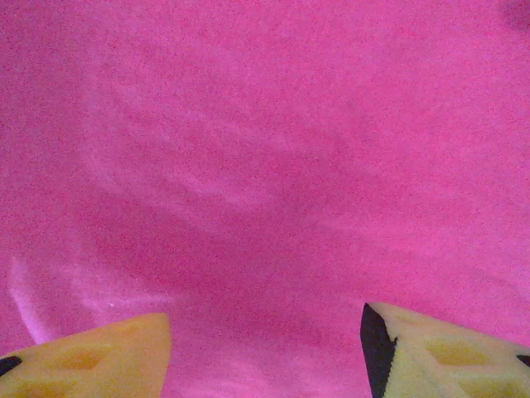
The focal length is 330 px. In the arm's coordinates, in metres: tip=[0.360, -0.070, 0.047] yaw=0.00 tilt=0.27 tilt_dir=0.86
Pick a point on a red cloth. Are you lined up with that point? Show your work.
Red cloth: pixel (249, 169)
Spot straight below the gripper: (250, 268)
Gap right in the picture ~ 0.001 m
Gap up in the picture ~ 0.039 m
Picture right, in the arm's axes = (cos(yaw), sin(yaw)) = (cos(0.00), sin(0.00)) = (1.000, 0.000)
Picture up, in the arm's axes = (-sin(yaw), cos(yaw)) = (0.000, 1.000)
Move = gap right * picture right + gap up * picture up = 0.001 * (1.000, 0.000) + 0.039 * (0.000, 1.000) = (0.001, 0.039) m
Target = tip + move = (0.360, -0.070) + (0.001, 0.039) = (0.361, -0.031) m
Distance to move = sqrt(0.001**2 + 0.039**2) = 0.039 m
Lined up (within 0.02 m)? 0.039 >= 0.02, so no
